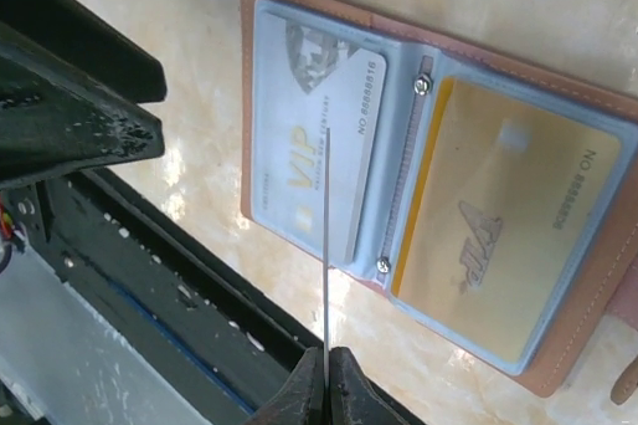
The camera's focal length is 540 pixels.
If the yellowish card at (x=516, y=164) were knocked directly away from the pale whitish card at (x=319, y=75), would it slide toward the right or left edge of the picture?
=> Right.
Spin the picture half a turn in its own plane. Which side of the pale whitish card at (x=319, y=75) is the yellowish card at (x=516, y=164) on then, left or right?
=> Left.
